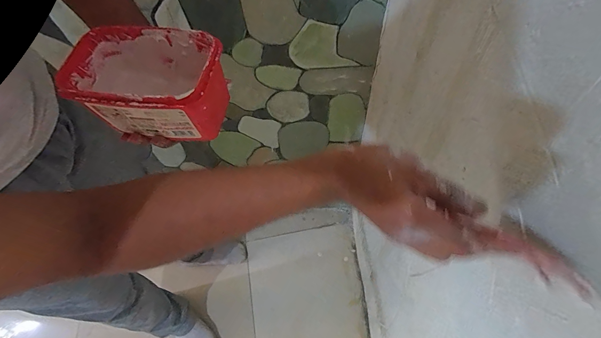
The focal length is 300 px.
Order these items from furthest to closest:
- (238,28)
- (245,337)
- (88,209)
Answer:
(245,337) → (238,28) → (88,209)

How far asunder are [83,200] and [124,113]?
0.341ft

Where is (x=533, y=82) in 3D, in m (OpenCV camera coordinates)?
(0.187, -0.070, 0.241)

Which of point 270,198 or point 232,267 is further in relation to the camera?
point 232,267

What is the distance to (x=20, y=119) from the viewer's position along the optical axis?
44.2 cm

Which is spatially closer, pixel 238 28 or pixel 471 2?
pixel 471 2

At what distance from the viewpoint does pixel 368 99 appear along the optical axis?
30.64 inches

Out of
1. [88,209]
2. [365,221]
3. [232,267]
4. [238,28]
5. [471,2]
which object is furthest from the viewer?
[232,267]

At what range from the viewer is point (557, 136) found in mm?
222

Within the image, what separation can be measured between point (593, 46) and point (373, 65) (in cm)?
54.4

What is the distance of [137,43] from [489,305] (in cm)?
48.3

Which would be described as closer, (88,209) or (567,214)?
(567,214)

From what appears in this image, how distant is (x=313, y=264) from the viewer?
3.848 ft

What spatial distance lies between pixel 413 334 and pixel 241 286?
0.784 meters

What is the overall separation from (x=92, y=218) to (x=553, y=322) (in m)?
0.382

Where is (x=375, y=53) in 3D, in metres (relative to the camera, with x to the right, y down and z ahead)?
(0.170, -0.262, 0.680)

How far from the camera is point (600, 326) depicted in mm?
193

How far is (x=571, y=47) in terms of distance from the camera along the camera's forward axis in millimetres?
206

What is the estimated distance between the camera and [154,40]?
34.6 centimetres

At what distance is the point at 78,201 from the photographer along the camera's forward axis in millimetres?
255

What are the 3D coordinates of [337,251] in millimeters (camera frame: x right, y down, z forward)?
(144, 325, 1183)

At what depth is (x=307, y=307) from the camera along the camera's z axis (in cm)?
111.0

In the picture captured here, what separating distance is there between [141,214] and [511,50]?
0.348 meters
